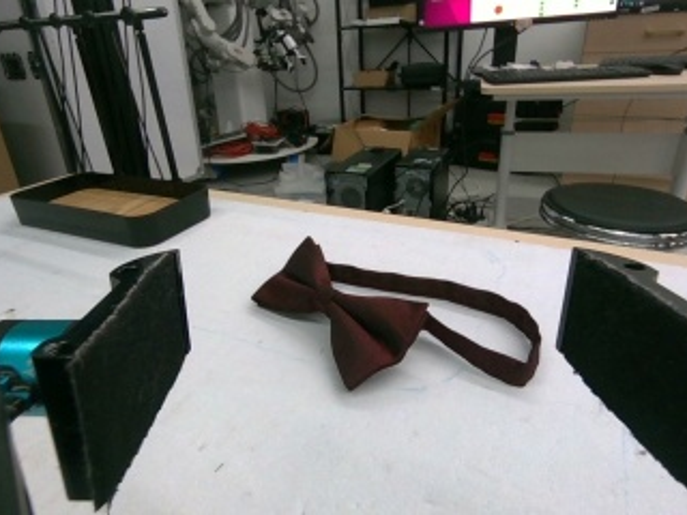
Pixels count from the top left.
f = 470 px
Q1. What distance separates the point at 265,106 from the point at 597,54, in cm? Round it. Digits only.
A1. 207

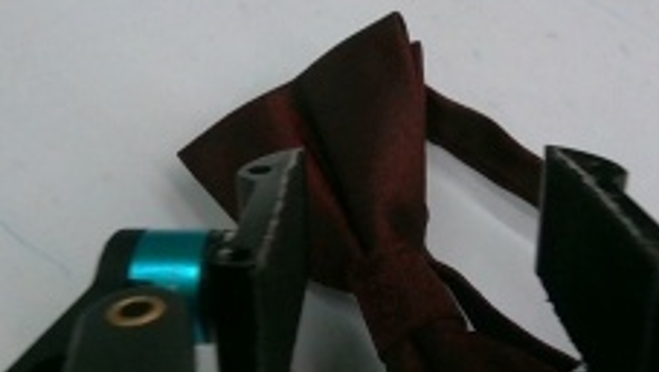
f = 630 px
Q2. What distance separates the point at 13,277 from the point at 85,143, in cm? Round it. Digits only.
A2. 4

